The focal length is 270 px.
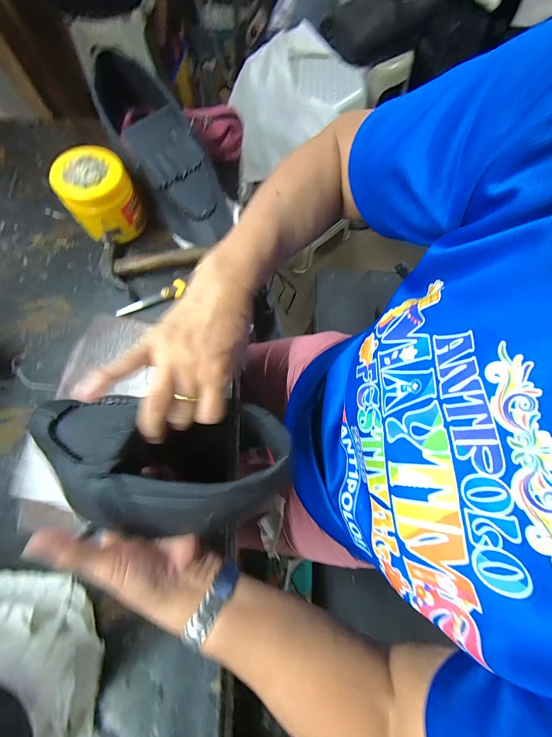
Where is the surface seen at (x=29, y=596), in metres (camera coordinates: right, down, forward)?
(-0.245, 0.226, 0.268)

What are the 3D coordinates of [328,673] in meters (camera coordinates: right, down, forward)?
(0.042, 0.241, 0.213)

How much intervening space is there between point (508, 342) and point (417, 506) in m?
0.121

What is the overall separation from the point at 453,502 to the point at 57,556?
0.907ft

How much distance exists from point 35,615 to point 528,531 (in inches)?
16.06

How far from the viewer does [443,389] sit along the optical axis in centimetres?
18.2

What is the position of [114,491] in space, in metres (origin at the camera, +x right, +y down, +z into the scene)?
(-0.133, 0.101, 0.222)

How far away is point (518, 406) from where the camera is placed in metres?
0.151

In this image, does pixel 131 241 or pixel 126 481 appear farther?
pixel 131 241

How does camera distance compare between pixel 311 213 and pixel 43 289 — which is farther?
pixel 43 289

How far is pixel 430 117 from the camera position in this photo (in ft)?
0.606

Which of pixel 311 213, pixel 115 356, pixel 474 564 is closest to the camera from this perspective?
pixel 474 564

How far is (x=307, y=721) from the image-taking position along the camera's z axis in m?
0.205

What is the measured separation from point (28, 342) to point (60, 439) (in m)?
0.221

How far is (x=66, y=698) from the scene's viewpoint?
0.722 feet

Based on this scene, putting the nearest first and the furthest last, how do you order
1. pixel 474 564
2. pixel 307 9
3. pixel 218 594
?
pixel 474 564 → pixel 218 594 → pixel 307 9

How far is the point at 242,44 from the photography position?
1026mm

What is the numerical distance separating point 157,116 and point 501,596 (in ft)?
2.029

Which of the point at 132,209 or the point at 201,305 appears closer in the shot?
the point at 201,305

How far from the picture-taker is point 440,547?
176 mm

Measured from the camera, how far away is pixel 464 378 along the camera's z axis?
17.1 cm

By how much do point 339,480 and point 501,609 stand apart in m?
0.142

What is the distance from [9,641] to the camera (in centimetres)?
23.1
